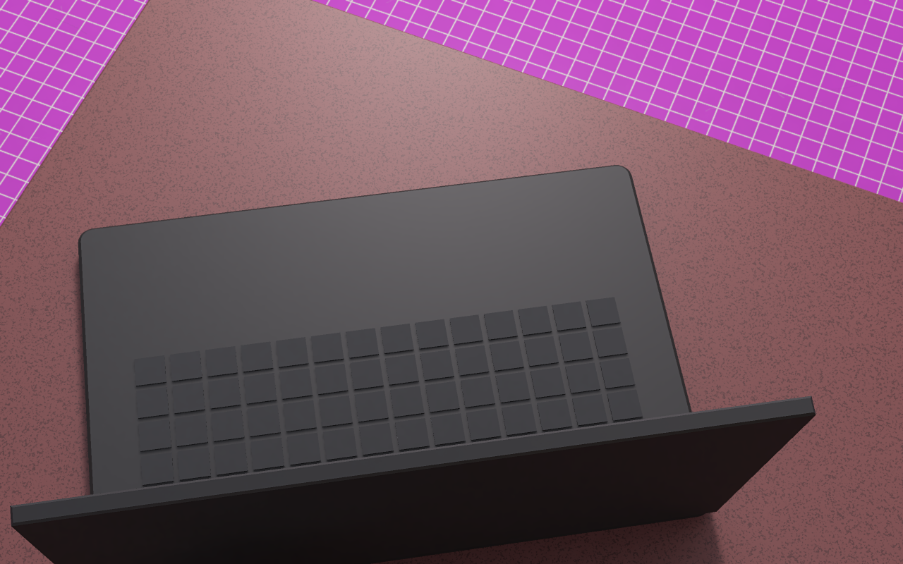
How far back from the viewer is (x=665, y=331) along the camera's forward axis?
33.90 inches

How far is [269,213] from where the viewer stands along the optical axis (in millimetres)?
893

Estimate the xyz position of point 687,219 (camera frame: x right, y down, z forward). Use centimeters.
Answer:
(13.6, -3.6, 91.1)

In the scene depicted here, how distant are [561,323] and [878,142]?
1.003 metres

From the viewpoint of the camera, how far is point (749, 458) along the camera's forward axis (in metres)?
0.695

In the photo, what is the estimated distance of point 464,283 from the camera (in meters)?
0.873

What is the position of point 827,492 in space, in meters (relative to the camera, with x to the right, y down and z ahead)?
(0.198, 0.111, 0.829)

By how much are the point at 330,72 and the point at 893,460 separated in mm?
398

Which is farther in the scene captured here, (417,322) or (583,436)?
(417,322)

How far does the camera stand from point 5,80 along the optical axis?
1775 mm

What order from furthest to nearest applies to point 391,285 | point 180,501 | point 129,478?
1. point 391,285
2. point 129,478
3. point 180,501

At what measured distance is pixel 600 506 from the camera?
2.459ft

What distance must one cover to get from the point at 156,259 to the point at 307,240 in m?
0.084

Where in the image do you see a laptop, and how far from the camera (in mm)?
(389, 374), 844 mm

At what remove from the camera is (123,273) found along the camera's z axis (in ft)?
2.861

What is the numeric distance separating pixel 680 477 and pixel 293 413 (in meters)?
0.222

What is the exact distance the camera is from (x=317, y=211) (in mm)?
894

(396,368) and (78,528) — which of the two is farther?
(396,368)
